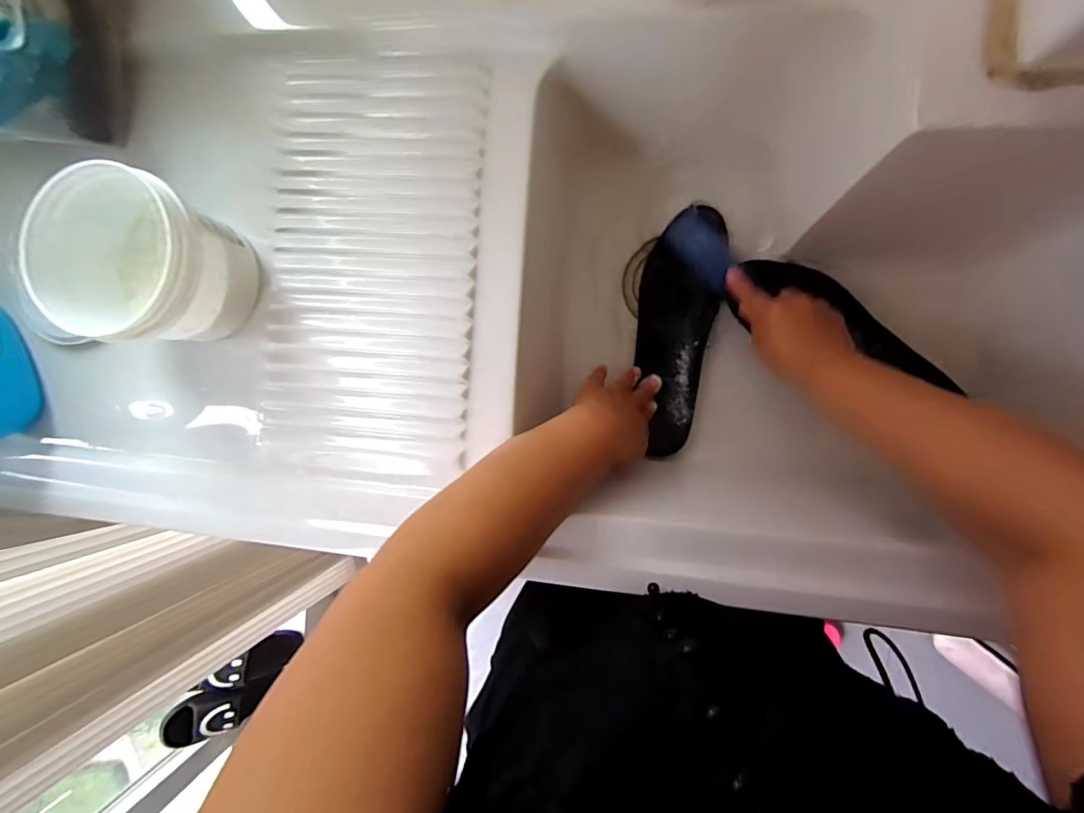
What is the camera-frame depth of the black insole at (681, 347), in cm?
55.3
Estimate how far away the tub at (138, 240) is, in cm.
40.1
